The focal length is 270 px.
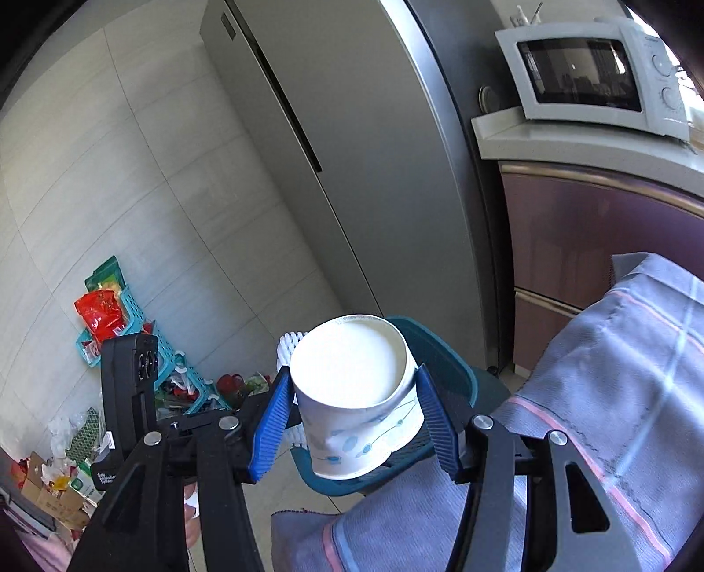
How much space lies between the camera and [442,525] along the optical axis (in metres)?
0.109

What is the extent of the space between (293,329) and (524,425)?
1388mm

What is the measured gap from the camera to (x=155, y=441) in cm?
6.1

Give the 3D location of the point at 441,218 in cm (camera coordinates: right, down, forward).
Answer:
(18.7, -18.7, 53.7)

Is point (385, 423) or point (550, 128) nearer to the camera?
point (385, 423)

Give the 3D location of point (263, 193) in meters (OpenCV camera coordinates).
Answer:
(-0.420, -0.519, 1.134)

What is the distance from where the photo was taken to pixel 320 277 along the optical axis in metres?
1.439

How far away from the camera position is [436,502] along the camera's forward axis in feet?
0.401

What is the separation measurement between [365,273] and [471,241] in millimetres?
545

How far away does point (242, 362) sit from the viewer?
52.69 inches

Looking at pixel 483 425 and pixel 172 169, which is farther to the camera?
pixel 172 169

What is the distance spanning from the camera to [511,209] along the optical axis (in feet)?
1.544

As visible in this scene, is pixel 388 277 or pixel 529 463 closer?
pixel 529 463

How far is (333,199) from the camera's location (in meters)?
0.839

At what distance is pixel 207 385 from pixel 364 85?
1.381 m

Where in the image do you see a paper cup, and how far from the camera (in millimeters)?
[356,404], 106 millimeters

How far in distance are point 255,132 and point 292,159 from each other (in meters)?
0.294

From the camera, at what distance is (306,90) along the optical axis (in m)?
0.537
